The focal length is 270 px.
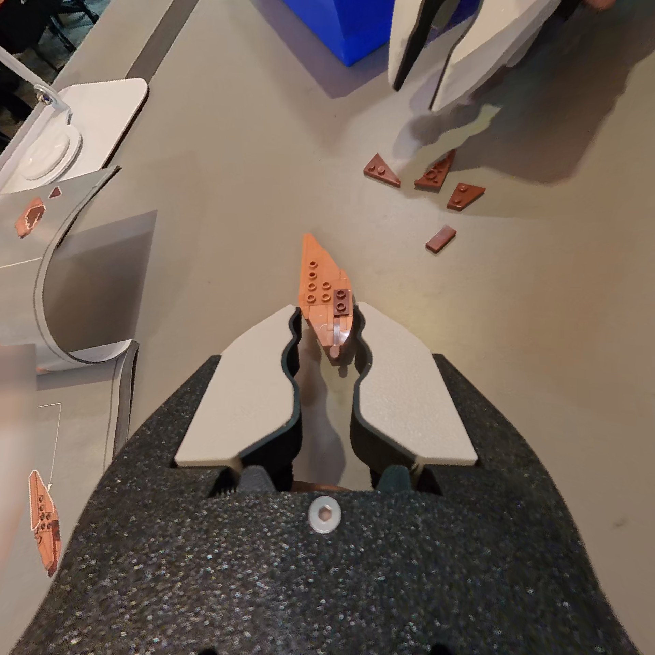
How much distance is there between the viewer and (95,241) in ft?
0.782

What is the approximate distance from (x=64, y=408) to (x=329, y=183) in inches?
9.17

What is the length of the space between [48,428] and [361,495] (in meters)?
0.231

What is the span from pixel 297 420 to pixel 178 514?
3.1 centimetres

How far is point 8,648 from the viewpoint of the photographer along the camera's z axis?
14.5 cm

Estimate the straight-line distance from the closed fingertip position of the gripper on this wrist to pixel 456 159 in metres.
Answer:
0.126

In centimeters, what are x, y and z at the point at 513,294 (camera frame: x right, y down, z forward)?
(9.3, -1.6, 13.7)

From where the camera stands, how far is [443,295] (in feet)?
0.481

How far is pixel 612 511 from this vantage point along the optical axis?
0.344 ft

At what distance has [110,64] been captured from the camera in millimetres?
335

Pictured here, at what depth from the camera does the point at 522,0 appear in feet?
0.360

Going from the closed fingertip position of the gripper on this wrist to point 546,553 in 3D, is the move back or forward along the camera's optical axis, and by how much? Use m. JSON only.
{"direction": "back", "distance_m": 0.096}

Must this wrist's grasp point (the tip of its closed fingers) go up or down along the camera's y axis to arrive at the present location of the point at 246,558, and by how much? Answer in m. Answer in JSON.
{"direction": "down", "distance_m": 0.047}

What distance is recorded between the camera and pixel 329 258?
0.160 m

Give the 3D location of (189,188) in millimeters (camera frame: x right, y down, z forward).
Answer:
(-114, -115, 227)

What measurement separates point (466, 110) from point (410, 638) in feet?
0.801

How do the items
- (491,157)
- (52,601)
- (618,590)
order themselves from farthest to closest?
(491,157) → (618,590) → (52,601)

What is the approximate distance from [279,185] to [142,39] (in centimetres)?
33.4

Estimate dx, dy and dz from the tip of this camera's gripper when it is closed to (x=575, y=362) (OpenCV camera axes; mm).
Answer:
(111, 25, -22)

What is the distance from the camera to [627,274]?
12.7 cm

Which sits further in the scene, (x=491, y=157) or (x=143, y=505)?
(x=491, y=157)

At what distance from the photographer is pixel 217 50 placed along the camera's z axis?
11.02 inches

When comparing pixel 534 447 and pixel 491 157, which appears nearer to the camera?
pixel 534 447

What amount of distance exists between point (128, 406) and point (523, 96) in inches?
12.38

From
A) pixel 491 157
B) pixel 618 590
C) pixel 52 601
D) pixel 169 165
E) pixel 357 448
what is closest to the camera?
pixel 52 601

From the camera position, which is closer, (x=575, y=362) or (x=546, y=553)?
(x=546, y=553)

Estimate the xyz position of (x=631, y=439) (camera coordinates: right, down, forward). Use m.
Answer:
(0.121, 0.045, 0.110)
